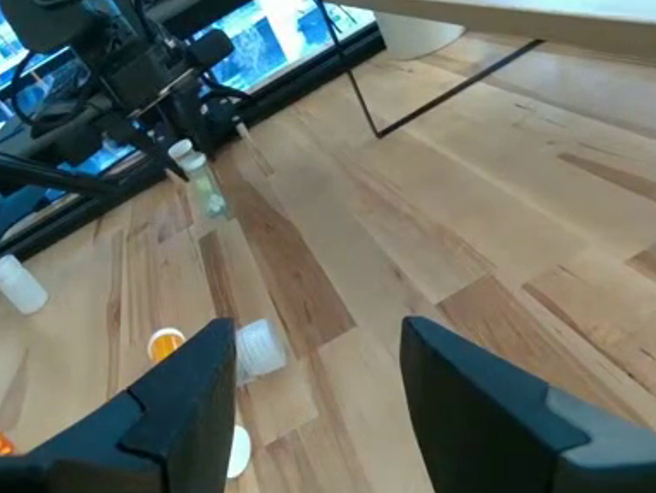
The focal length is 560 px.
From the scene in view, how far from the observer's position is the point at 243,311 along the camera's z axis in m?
0.413

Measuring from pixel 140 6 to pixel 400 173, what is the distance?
0.271m

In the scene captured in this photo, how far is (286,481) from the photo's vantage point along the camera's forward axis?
0.282 meters

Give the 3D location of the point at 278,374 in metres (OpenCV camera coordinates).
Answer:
(-0.032, 0.079, 0.343)

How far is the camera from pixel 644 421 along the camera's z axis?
0.240 m

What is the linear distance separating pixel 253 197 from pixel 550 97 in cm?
27.8

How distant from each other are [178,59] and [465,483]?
0.501m

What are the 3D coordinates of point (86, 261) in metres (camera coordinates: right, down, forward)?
(-0.278, 0.017, 0.618)

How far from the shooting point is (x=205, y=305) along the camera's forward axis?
441 mm

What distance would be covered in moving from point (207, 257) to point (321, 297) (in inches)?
6.25

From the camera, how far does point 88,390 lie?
1.359 ft

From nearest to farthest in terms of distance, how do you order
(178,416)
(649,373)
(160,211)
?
(178,416) → (649,373) → (160,211)

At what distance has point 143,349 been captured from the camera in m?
0.428

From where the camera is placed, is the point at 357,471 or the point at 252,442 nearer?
the point at 357,471

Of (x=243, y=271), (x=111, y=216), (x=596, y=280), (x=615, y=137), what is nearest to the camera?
(x=596, y=280)

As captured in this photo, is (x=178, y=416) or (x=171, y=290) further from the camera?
(x=171, y=290)

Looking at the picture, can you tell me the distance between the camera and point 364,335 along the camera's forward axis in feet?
1.119

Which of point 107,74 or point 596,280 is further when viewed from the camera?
point 107,74

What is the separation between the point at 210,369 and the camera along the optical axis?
0.080m

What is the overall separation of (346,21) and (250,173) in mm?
389

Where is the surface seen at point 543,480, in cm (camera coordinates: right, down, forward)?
(2.3, 2.5, 6.3)

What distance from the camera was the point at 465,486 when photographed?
0.266ft

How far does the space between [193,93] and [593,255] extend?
0.392 meters
